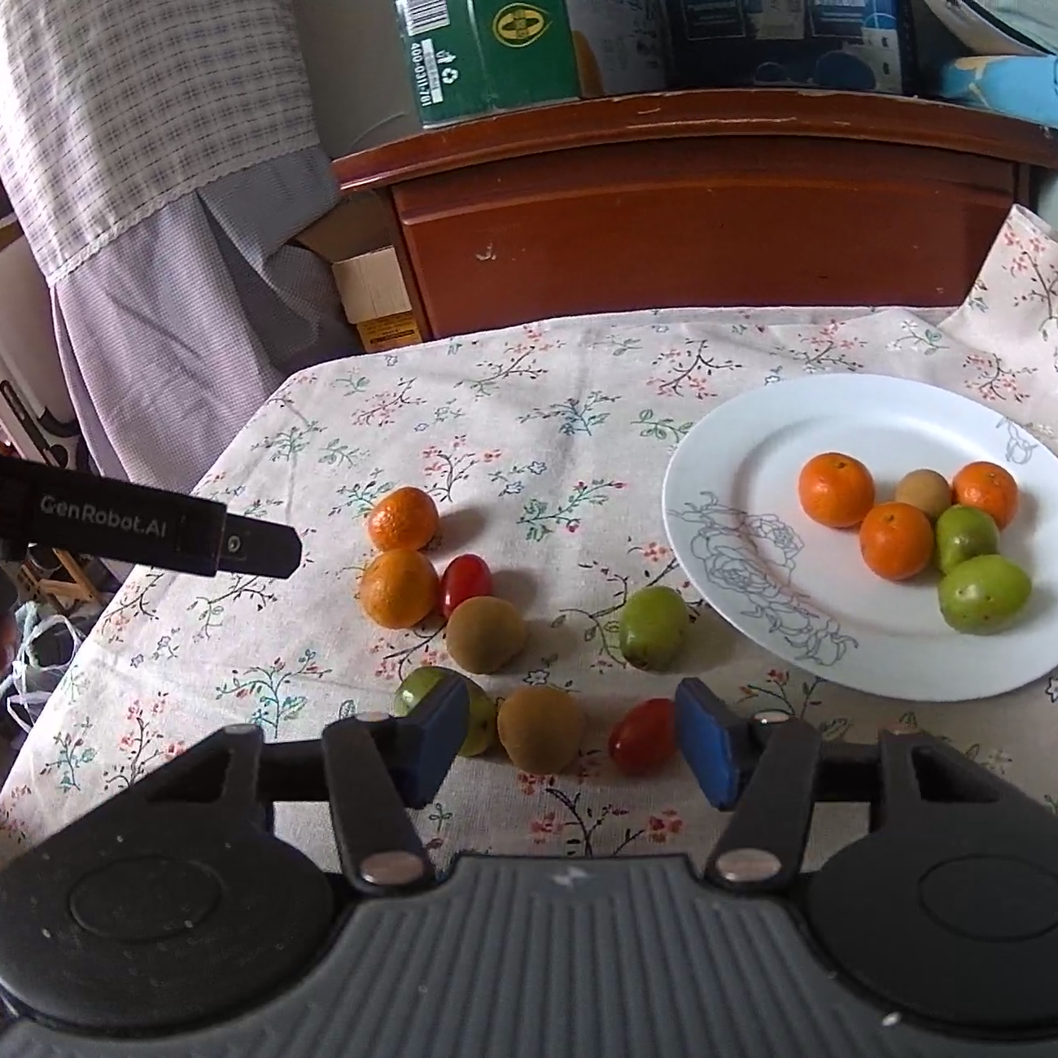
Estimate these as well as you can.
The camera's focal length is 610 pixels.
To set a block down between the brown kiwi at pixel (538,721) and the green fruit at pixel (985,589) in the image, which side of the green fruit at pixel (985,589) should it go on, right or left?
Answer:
Left
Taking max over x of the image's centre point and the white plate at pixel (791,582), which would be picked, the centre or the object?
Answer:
The object
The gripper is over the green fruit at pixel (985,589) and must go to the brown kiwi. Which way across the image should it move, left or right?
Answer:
Left
